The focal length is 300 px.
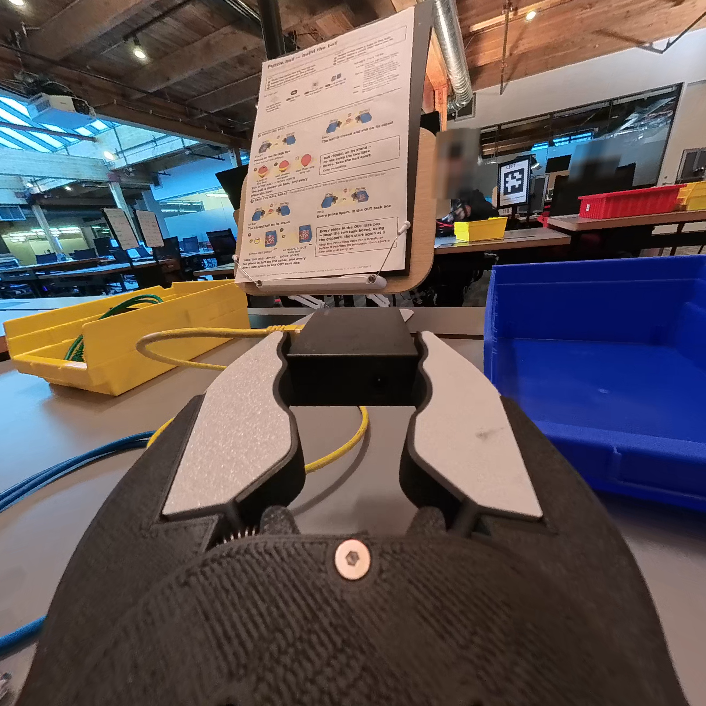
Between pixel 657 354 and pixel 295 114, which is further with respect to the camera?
pixel 295 114

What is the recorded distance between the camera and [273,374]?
9.9 cm

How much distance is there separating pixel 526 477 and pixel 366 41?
0.677 m

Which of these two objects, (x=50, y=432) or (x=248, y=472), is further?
(x=50, y=432)

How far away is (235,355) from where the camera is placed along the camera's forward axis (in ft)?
1.589

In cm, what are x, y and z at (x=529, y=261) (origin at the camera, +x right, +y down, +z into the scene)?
(89.0, -46.0, 149.2)

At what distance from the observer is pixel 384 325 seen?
0.144 metres

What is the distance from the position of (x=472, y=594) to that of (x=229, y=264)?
270.3cm

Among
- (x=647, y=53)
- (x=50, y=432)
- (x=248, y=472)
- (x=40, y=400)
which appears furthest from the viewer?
(x=647, y=53)

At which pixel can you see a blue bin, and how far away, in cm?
[596,382], 29.7 cm

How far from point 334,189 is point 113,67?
655.6cm

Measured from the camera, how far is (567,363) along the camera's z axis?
0.338m

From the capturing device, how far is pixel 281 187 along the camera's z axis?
49.0 cm

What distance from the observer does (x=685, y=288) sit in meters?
0.327

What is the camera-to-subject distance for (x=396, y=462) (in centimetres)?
23.2

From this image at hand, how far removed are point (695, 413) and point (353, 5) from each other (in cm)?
442.7

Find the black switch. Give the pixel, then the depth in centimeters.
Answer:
(351, 359), 11.5 centimeters

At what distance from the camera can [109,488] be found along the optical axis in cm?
24.0

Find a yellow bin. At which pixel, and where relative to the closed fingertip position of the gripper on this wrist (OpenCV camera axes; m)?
(126, 343), offset (-0.299, -0.004, 0.246)

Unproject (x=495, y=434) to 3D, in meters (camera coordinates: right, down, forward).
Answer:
(0.038, 0.022, 0.078)
